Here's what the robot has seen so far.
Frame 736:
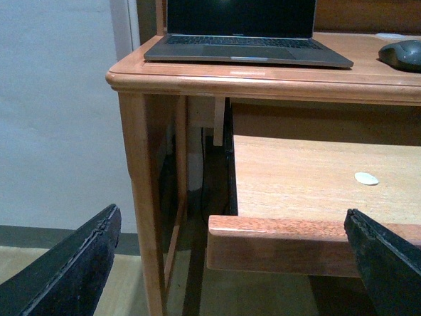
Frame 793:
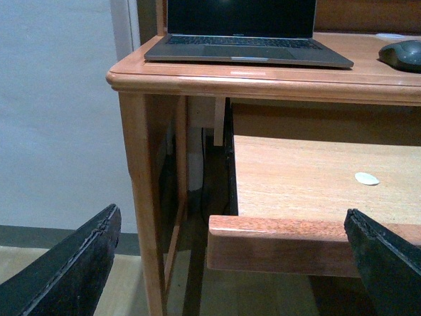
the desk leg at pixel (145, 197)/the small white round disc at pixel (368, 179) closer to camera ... small white round disc
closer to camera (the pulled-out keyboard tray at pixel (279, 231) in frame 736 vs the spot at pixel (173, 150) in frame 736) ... pulled-out keyboard tray at pixel (279, 231) in frame 736
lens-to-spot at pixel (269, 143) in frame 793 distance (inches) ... 14.6
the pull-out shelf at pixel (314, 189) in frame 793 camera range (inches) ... 11.5
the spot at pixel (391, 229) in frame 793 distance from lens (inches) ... 8.9
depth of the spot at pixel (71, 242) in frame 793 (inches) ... 3.0
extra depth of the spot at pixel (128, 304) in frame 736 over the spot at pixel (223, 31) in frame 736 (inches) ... 10.2
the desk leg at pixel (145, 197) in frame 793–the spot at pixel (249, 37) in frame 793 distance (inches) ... 14.2
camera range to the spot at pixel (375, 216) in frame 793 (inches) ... 10.4
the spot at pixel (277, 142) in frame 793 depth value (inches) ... 14.8
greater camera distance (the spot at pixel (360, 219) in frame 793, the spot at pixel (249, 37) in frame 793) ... spot at pixel (249, 37) in frame 793
